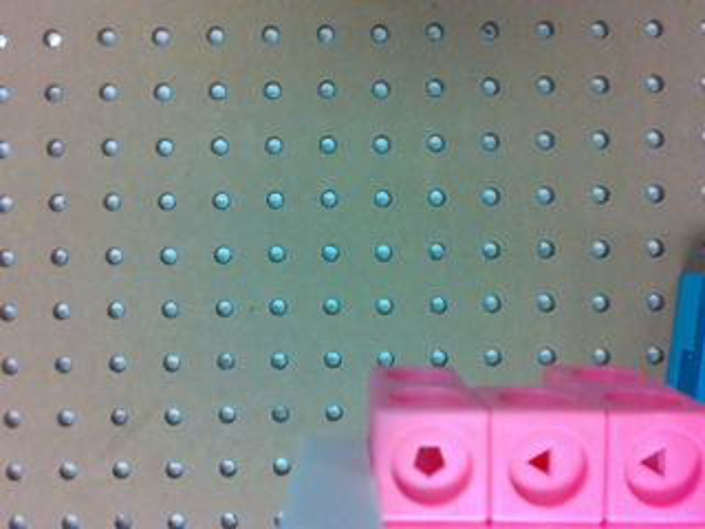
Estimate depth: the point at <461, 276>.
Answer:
318 mm
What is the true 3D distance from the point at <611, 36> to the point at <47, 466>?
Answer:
331 mm
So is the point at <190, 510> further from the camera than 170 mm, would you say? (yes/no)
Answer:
Yes
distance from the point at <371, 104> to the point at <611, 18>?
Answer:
117 mm
